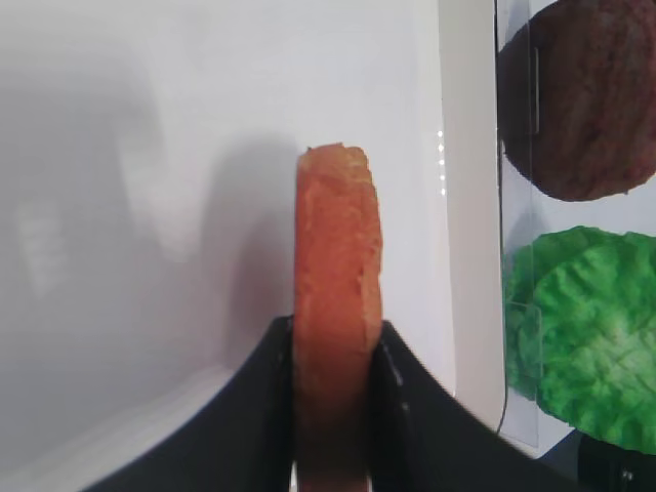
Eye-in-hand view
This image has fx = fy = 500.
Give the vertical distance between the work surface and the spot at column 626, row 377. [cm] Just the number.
5.4

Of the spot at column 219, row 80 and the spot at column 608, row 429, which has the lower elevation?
spot at column 219, row 80

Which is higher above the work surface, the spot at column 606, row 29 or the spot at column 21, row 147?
spot at column 606, row 29

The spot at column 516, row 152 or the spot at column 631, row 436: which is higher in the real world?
spot at column 631, row 436

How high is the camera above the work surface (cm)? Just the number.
16.2

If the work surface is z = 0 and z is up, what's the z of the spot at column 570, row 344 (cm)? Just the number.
3.1

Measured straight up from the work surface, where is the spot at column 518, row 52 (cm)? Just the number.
1.8

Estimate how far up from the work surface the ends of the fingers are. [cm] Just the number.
7.0

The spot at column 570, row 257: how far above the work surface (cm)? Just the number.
3.3

